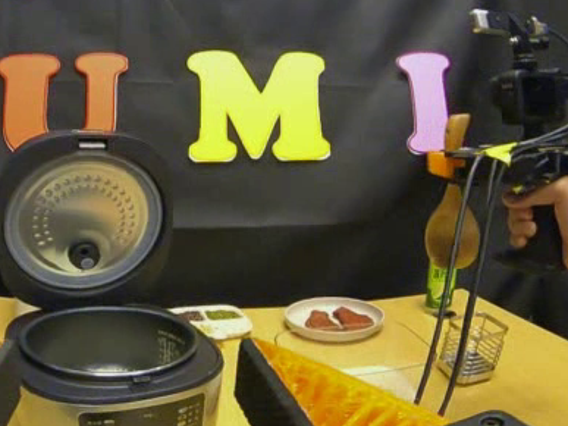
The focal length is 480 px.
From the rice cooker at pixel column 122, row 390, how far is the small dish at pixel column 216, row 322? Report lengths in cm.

about 49.3cm

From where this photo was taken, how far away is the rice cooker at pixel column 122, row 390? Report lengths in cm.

about 37.9cm

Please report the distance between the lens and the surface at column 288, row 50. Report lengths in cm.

about 105.8cm

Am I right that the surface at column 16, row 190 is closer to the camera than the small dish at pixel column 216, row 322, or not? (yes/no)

yes

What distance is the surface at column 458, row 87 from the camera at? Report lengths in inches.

about 45.2in

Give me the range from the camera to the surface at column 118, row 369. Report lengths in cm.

about 54.4cm

